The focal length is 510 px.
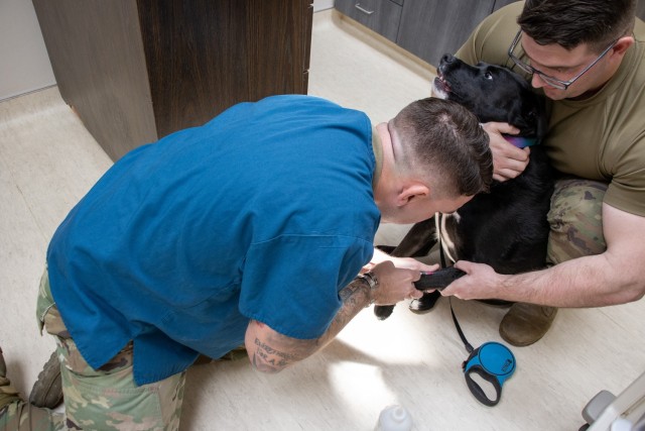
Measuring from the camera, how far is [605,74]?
1.17 meters

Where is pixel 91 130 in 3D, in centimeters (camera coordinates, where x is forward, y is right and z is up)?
(212, -96, 35)

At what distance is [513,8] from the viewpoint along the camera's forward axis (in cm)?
143

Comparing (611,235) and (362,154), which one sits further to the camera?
(611,235)

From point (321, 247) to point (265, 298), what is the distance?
14 cm

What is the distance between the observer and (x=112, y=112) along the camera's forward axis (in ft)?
6.01

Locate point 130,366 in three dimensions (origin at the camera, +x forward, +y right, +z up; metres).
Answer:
(1.10, -0.41, -0.33)

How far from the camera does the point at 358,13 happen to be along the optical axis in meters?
2.91

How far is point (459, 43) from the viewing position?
8.18 feet

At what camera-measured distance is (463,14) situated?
2418mm

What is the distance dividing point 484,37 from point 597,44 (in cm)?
43

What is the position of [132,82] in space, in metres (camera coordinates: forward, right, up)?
(1.56, -0.58, 0.41)

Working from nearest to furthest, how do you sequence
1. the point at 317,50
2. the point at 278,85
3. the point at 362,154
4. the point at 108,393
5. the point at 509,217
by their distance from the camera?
the point at 362,154 < the point at 108,393 < the point at 509,217 < the point at 278,85 < the point at 317,50

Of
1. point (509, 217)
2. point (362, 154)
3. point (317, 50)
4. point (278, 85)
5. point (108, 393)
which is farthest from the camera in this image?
point (317, 50)

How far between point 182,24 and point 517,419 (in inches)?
57.4

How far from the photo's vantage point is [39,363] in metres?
1.43

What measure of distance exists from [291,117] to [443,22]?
1874mm

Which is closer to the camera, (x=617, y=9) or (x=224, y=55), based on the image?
(x=617, y=9)

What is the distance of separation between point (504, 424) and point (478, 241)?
513mm

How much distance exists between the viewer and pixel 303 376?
1456 mm

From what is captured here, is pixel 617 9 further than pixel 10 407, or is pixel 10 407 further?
pixel 10 407

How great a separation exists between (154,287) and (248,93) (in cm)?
104

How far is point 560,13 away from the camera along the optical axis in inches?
40.4
